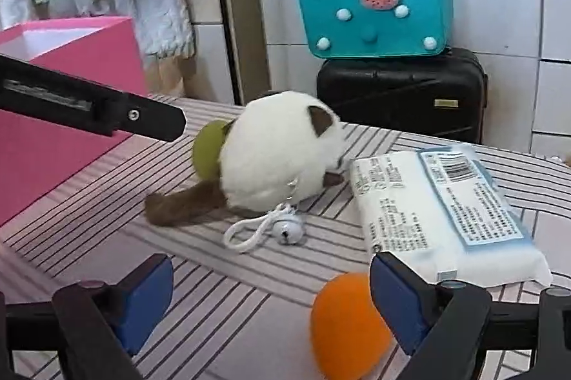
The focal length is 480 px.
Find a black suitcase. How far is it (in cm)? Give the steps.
Position in the image: (402, 95)
Edge pixels: (318, 72), (487, 98)
Span in pixels = √((487 - 318)² + (98 - 72)²) = 171 px
Physical span ≈ 35.5 cm
Distance = focal length × physical span / span in pixels = 480 × 35.5 / 171 = 99.6 cm
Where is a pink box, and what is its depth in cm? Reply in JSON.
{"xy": [18, 152], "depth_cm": 34.3}
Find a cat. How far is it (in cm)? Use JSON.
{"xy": [277, 152], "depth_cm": 29.3}
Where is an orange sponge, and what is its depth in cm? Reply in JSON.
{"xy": [348, 327], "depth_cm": 19.3}
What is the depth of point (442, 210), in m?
0.27
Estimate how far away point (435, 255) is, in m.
0.23
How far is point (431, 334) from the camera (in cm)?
7.7
